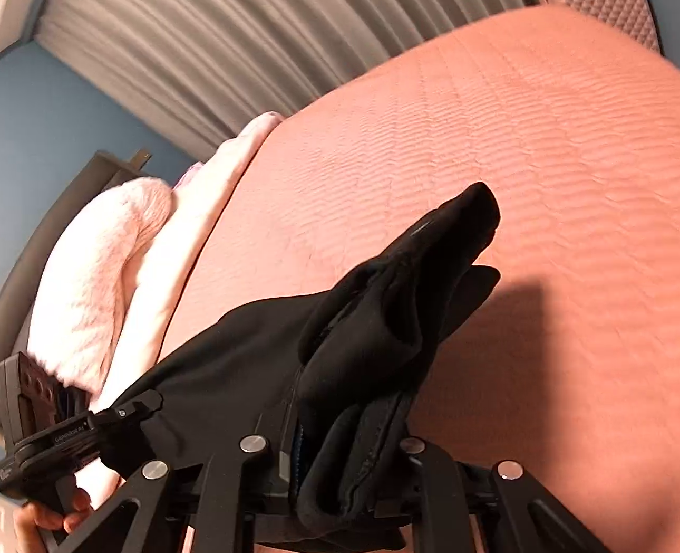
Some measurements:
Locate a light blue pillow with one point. I can't spot any light blue pillow.
Find a fluffy pillow. Give the pixel, then the depth in m. column 97, row 282, 0.722 metres
